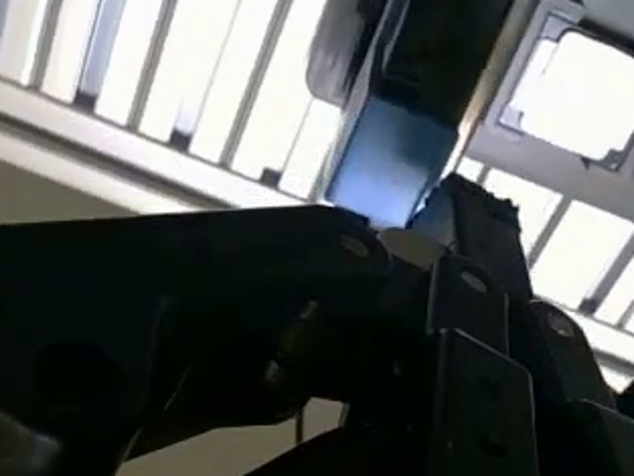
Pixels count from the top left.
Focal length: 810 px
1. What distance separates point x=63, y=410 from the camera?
7.2 cm.
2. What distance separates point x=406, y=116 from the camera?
16.4 cm.
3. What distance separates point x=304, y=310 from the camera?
10.4 cm.
